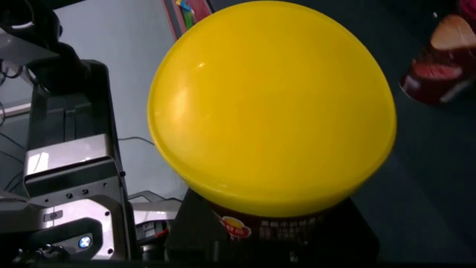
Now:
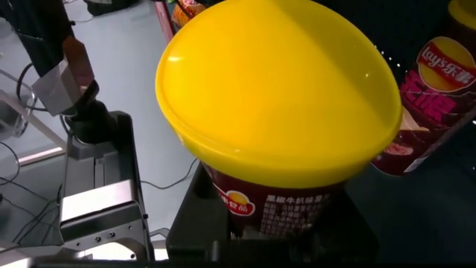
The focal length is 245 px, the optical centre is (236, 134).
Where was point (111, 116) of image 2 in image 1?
[83, 64]
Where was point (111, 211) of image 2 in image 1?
[83, 166]
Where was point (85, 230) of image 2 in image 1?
[53, 186]
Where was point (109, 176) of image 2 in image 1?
[81, 129]
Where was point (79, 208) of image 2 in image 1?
[47, 162]
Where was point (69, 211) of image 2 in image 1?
[35, 165]
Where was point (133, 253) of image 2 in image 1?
[108, 210]
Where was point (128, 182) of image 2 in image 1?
[102, 136]
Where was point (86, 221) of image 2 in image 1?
[55, 176]
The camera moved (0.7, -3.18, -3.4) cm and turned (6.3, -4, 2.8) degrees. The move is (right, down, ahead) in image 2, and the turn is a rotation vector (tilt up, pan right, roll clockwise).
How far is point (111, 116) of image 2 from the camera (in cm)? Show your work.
Match in image 1: (83, 64)
Lens distortion: small
Without the rotation = (83, 64) rotated by (-6.3, 4, -2.8) degrees = (107, 101)
Parallax in y = 101 - 116 = -15 px
Pixels from centre = 101 - 134 = -33 px
Depth = (focal length * move down - pixels from centre * move ahead) / parallax = (245 * (-3.18) - (-33) * (-3.4)) / (-15) = (-779.1 - 112.2) / (-15) = -891.3 / (-15) = 59.4 cm
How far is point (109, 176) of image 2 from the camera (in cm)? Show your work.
Match in image 1: (81, 129)
Lens distortion: small
Without the rotation = (81, 129) rotated by (-6.3, 4, -2.8) degrees = (104, 163)
Parallax in y = 163 - 176 = -13 px
Pixels from centre = 163 - 134 = 29 px
Depth = (focal length * move down - pixels from centre * move ahead) / parallax = (245 * (-3.18) - 29 * (-3.4)) / (-13) = (-779.1 - (-98.6)) / (-13) = -680.5 / (-13) = 52.3 cm
